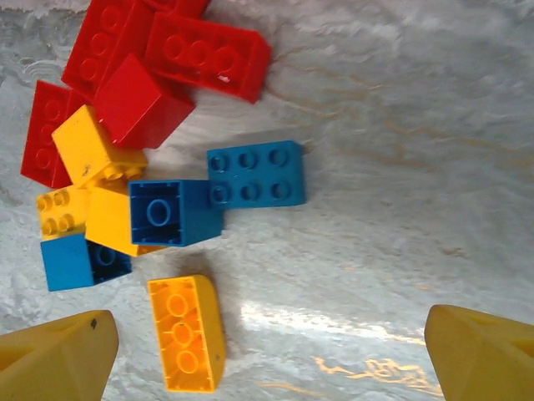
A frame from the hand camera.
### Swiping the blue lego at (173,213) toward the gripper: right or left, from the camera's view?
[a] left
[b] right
b

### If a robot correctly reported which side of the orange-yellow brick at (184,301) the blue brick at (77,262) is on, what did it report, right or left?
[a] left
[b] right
a

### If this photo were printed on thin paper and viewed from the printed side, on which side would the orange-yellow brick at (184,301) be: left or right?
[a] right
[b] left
b

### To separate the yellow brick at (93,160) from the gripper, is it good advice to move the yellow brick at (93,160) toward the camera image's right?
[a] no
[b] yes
a

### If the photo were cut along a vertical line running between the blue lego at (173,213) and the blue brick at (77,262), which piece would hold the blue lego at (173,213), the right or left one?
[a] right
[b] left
a

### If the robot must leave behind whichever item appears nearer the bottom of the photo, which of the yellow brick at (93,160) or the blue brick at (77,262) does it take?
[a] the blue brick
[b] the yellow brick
b

